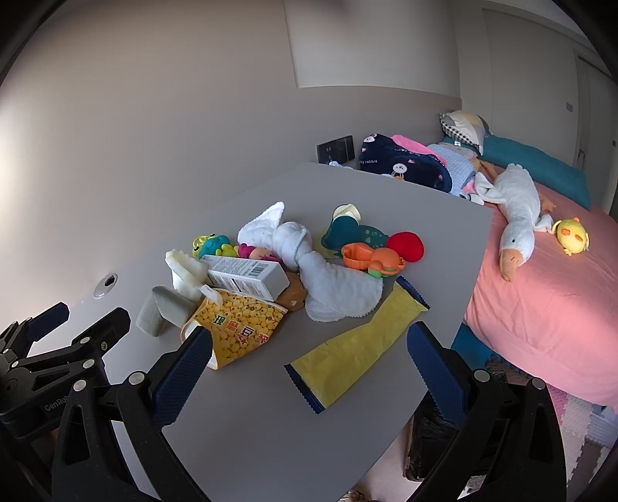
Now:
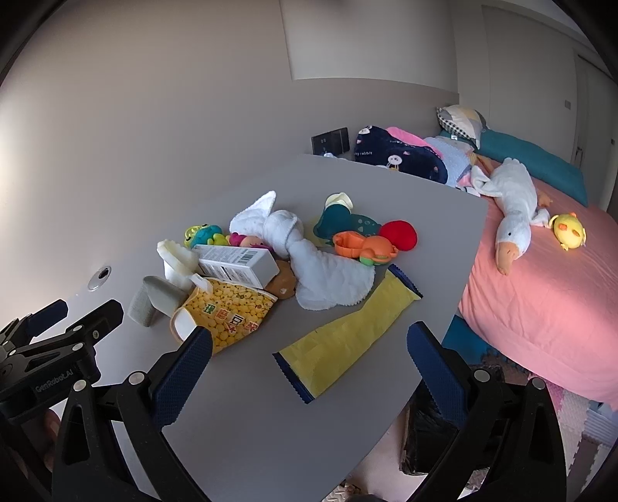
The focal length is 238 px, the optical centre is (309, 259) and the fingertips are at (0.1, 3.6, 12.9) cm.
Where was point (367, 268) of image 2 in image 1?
[375, 280]
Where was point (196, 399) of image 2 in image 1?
[203, 408]
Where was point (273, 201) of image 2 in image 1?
[281, 212]
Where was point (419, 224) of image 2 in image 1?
[426, 235]
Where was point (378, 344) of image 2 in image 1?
[386, 355]
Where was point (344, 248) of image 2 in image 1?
[352, 260]
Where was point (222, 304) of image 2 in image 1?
[232, 315]
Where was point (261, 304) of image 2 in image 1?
[271, 316]
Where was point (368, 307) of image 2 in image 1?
[377, 319]
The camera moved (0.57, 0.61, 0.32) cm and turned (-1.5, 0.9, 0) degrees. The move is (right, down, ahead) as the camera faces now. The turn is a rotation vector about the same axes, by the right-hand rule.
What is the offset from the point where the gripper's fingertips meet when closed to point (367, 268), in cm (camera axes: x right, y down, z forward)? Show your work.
Match in image 1: (375, 280)
Lens distortion: small
Corrected for the turn = (375, 280) rotated by (1.5, -0.9, 0) degrees = (371, 274)
Disparity in y = 274 − 268 = 6 px, too small to triangulate
Estimated depth ≈ 23.5 cm
Right of the camera ≈ 5.9 cm
Down from the camera ≈ 0.9 cm
From the fingertips = (right, down, depth) − fingertips = (5.9, 0.9, 23.5) − (0.1, 3.6, 12.9) = (5.8, -2.7, 10.6) cm
Between the fingers? no
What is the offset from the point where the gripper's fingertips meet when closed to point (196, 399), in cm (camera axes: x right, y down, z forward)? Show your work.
Match in image 1: (203, 408)
Lens distortion: too large to triangulate
Estimated depth ≈ 16.0 cm
Right of the camera ≈ -9.7 cm
Down from the camera ≈ 12.0 cm
From the fingertips = (right, down, depth) − fingertips = (-9.7, 12.0, 16.0) − (0.1, 3.6, 12.9) = (-9.8, 8.4, 3.1) cm
Between the fingers? no
